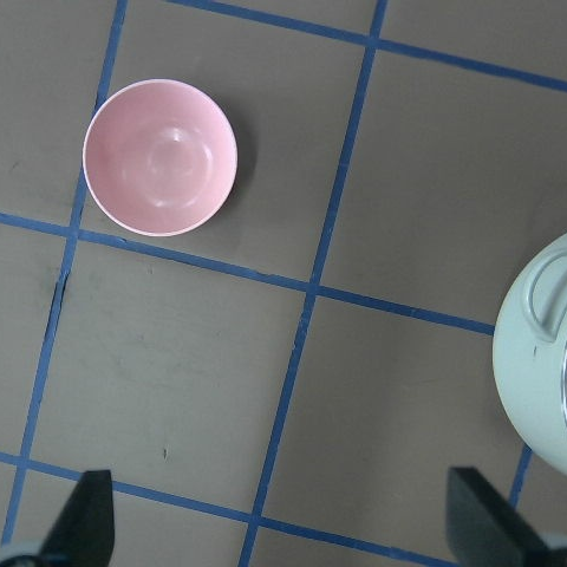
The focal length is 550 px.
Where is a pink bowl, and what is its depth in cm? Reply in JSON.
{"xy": [161, 156], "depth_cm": 52.1}
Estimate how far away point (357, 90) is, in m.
0.517
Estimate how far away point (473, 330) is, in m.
0.525
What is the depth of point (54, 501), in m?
0.555
